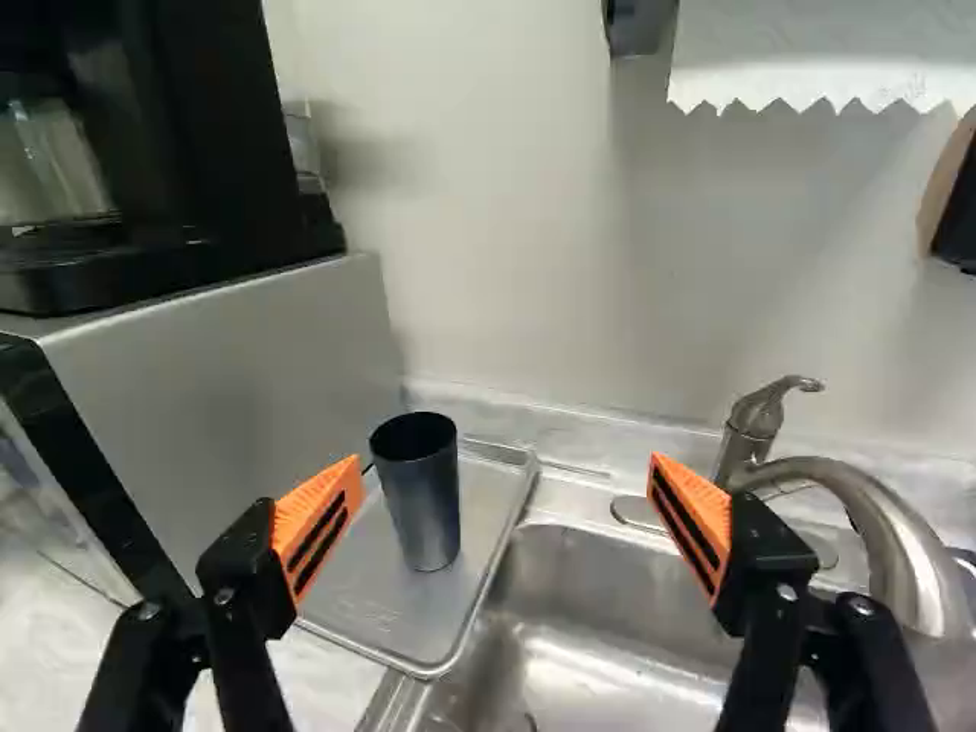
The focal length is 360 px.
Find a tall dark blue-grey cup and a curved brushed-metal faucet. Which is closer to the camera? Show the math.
Tall dark blue-grey cup: pixel (420, 491), depth ~ 35.2 cm
Curved brushed-metal faucet: pixel (892, 534), depth ~ 22.4 cm
Comparison: 22.4 < 35.2
Closer to the camera: curved brushed-metal faucet
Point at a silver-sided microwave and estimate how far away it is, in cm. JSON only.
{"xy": [231, 414], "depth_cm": 31.4}
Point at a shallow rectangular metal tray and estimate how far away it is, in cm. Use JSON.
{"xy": [359, 612], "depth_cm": 37.0}
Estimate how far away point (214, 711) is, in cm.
30.0
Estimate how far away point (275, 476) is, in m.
0.37
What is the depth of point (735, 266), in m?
0.42
